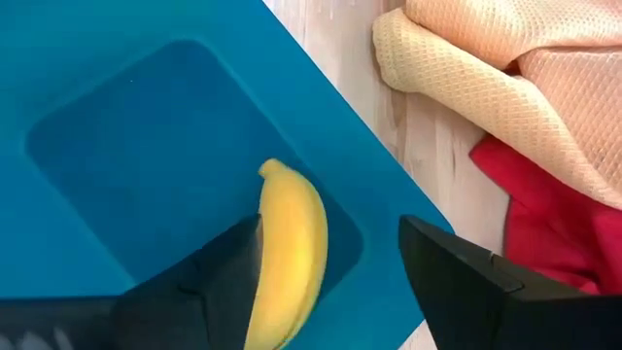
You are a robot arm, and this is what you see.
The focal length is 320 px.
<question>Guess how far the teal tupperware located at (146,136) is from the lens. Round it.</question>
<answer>roughly 7 inches</answer>
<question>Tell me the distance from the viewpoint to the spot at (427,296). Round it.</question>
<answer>roughly 3 inches</answer>
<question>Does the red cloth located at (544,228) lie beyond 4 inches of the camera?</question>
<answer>yes</answer>
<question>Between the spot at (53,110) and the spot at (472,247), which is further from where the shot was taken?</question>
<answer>the spot at (53,110)</answer>
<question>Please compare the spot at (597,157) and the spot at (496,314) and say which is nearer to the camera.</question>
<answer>the spot at (496,314)</answer>
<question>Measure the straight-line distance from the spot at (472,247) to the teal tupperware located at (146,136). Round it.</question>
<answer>roughly 6 inches</answer>
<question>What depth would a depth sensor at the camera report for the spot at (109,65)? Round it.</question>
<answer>roughly 6 inches</answer>
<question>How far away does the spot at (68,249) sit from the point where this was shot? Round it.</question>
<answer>roughly 6 inches</answer>
